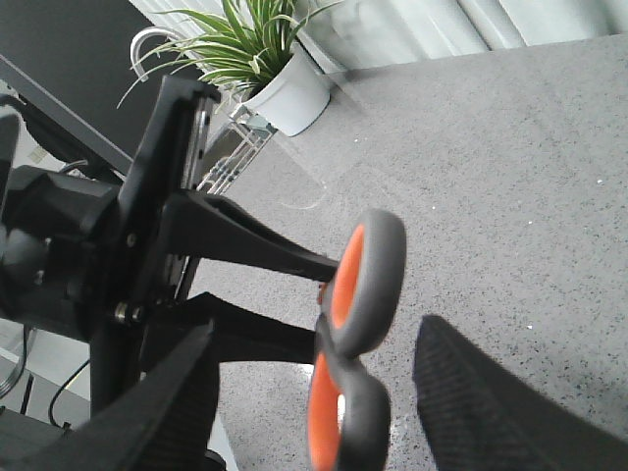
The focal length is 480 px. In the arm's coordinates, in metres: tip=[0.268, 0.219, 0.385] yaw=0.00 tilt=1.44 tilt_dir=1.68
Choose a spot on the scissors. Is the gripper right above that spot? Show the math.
Scissors: at (358, 299)
Going straight down, the gripper lands at: (339, 371)
Error right in the image: about 0.015 m
Error up in the image: about 0.008 m
Image right, in the arm's axes = (cos(yaw), sin(yaw)) = (cos(0.00), sin(0.00)) = (1.000, 0.000)
Image up, in the arm's axes = (-sin(yaw), cos(yaw)) = (0.000, 1.000)
Move = error right * image right + error up * image up = 0.015 * (1.000, 0.000) + 0.008 * (0.000, 1.000) = (0.015, 0.008) m
Target = tip + move = (0.268, 0.219) + (0.015, 0.008) = (0.283, 0.227) m
Distance to move = sqrt(0.015^2 + 0.008^2) = 0.017 m
Lined up (within 0.02 m)? 0.017 < 0.02, so yes
